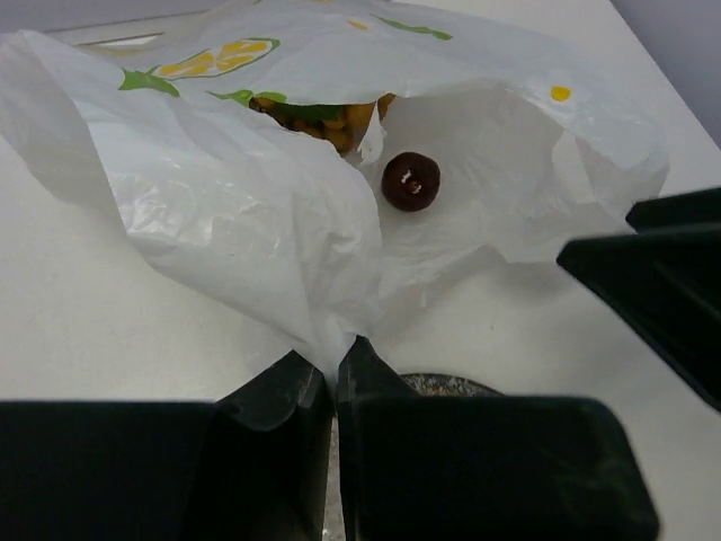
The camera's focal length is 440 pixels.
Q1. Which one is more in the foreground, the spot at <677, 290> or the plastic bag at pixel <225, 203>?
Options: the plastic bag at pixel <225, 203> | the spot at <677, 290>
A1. the plastic bag at pixel <225, 203>

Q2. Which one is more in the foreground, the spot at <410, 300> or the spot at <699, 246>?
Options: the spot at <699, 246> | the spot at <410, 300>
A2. the spot at <699, 246>

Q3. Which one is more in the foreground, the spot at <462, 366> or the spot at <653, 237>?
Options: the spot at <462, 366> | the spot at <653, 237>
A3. the spot at <653, 237>

